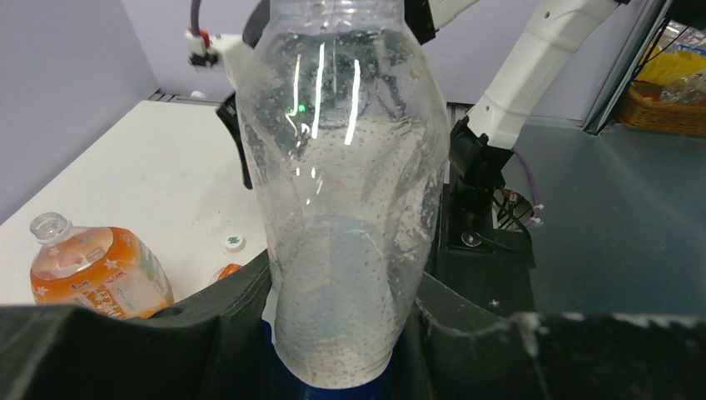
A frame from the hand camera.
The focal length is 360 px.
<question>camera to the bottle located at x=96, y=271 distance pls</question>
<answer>373 mm</answer>
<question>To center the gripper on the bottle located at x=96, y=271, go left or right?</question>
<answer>left</answer>
